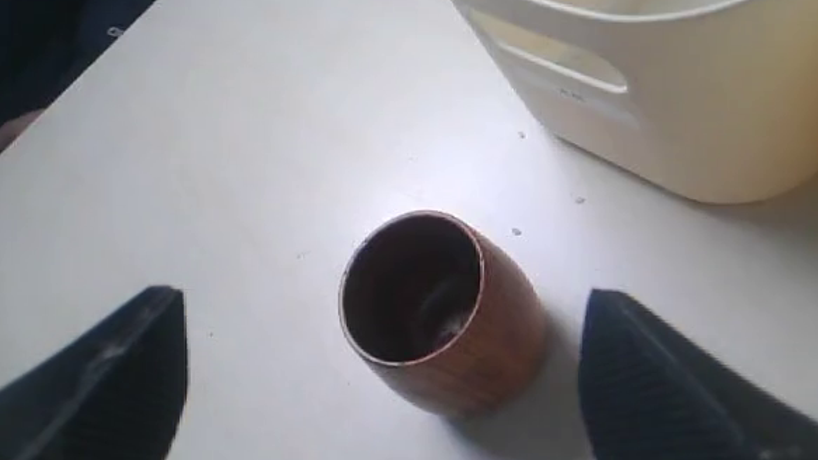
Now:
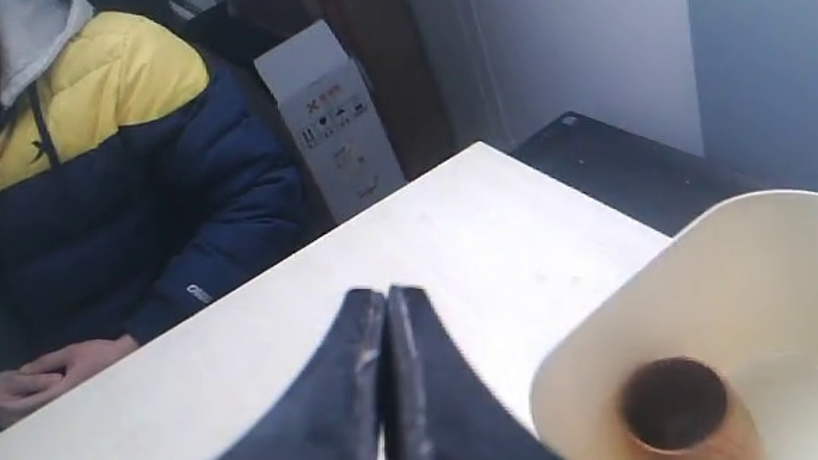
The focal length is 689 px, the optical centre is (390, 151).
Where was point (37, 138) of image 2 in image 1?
out of view
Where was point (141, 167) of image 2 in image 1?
out of view
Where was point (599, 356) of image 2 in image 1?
out of view
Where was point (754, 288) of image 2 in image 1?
out of view
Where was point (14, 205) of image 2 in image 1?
out of view
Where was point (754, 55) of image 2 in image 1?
out of view
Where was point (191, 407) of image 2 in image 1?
[126, 129]
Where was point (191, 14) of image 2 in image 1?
out of view
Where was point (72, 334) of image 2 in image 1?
[7, 111]
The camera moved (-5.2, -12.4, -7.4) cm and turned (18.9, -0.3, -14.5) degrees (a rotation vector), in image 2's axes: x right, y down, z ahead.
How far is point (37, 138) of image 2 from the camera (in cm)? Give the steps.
In image 1: out of view, so can't triangulate
Depth by eye ≈ 85.0 cm
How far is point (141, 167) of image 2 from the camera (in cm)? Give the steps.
In image 1: out of view, so can't triangulate
Depth by eye ≈ 91.1 cm
